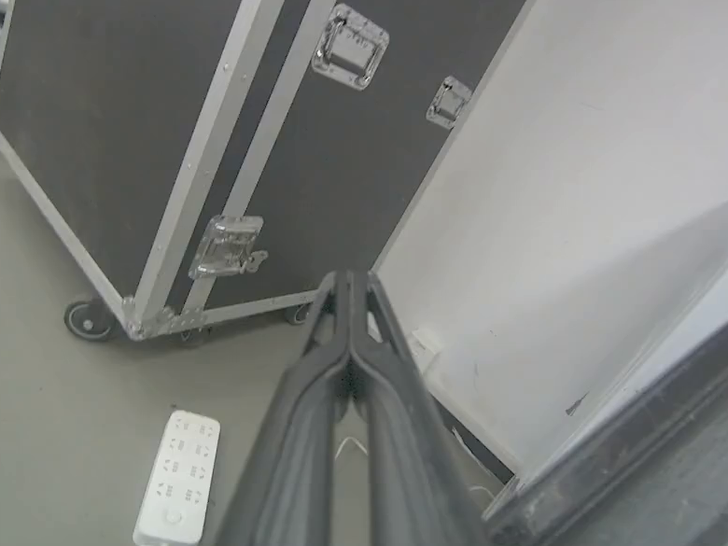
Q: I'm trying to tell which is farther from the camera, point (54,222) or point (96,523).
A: point (54,222)
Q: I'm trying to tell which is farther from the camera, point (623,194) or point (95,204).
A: point (623,194)
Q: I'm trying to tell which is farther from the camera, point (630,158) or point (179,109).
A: point (630,158)
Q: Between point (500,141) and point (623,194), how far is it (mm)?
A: 334 mm
